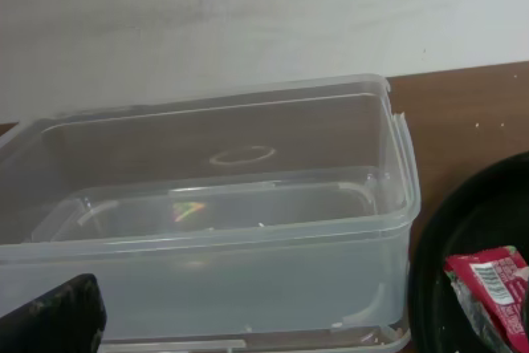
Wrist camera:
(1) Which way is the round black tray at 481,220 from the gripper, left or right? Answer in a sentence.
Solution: Measured against the claw, the round black tray at 481,220 lies right.
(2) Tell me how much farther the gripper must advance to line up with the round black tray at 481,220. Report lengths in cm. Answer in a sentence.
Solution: The axial distance from the jaws to the round black tray at 481,220 is 21.0 cm.
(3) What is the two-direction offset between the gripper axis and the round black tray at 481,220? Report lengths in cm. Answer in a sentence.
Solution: Aligning the claw with the round black tray at 481,220 in gripper coordinates takes 13.2 cm right and 13.4 cm down.
